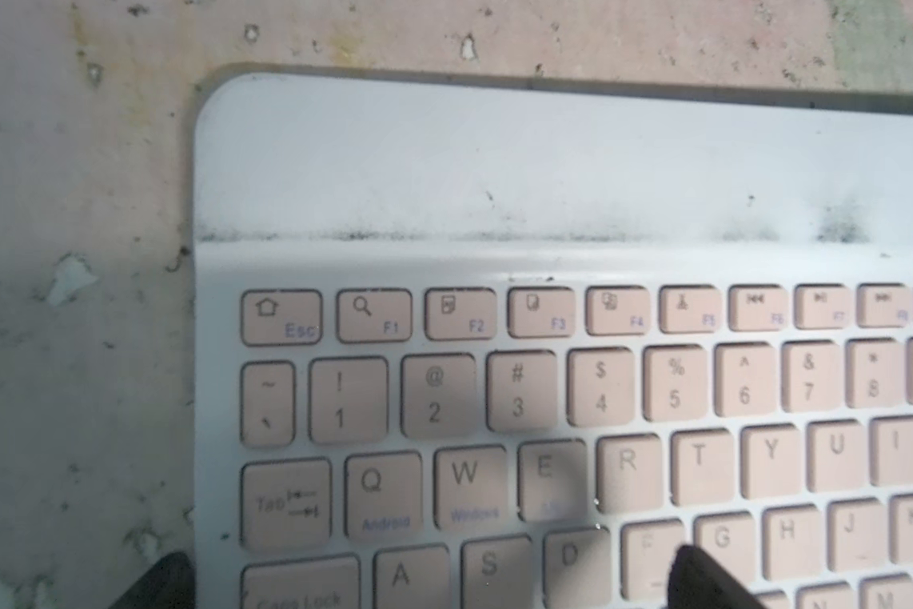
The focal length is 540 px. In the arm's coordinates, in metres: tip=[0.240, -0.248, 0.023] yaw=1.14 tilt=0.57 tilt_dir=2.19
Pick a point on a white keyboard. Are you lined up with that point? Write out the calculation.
White keyboard: at (575, 331)
Going straight down, the gripper lands at: (439, 540)
Error right in the image ≈ 0.026 m
Error up in the image ≈ 0.034 m
Image right, in the arm's axes = (cos(yaw), sin(yaw)) = (cos(1.14), sin(1.14)) = (0.418, 0.909)
Image up, in the arm's axes = (-sin(yaw), cos(yaw)) = (-0.909, 0.418)
Move = error right * image right + error up * image up = 0.026 * (0.418, 0.909) + 0.034 * (-0.909, 0.418) = (-0.020, 0.038) m
Goal = tip + move = (0.240, -0.248) + (-0.020, 0.038) = (0.220, -0.210) m
Distance to move = sqrt((-0.020)^2 + 0.038^2) = 0.043 m
Lined up (within 0.02 m)? 0.043 >= 0.02, so no
